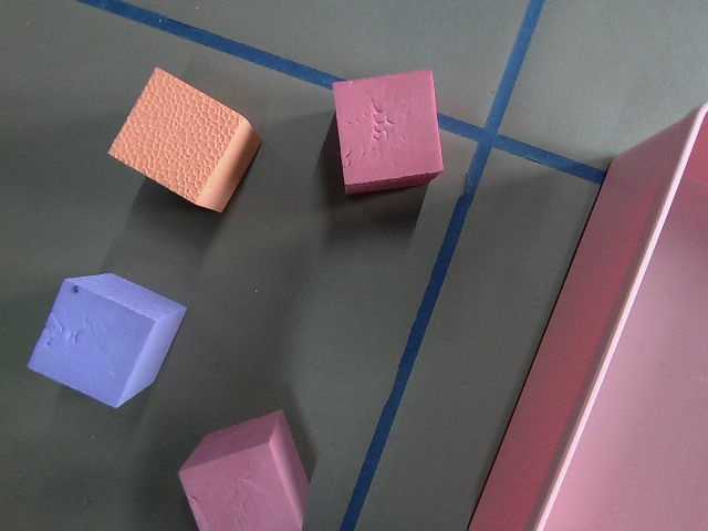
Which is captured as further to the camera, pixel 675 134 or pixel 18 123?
pixel 18 123

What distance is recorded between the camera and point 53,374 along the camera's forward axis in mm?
308

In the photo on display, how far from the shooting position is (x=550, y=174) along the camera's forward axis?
0.36 metres

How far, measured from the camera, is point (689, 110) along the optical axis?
361 millimetres

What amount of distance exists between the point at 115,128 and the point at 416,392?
284 millimetres

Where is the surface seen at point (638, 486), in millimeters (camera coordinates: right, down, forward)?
(204, 160, 367)

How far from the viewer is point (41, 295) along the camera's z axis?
14.39 inches

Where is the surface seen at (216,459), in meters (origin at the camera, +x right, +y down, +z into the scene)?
(-0.085, 0.120, 0.313)

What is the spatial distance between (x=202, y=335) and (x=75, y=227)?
119 mm

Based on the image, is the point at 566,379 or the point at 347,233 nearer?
the point at 566,379

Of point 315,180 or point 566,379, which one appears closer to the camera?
point 566,379

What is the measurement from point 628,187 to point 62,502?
0.45 metres

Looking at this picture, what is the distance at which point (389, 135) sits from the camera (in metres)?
0.31

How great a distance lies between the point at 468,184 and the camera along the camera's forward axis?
363mm

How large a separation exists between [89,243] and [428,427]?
0.906 ft

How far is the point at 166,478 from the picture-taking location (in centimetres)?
37.0

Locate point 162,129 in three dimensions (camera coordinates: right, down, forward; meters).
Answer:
(-0.115, -0.079, 0.303)

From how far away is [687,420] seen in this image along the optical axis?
365 millimetres

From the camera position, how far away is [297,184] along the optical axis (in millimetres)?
363

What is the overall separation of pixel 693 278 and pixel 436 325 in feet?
0.61

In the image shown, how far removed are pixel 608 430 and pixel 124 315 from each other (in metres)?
0.34
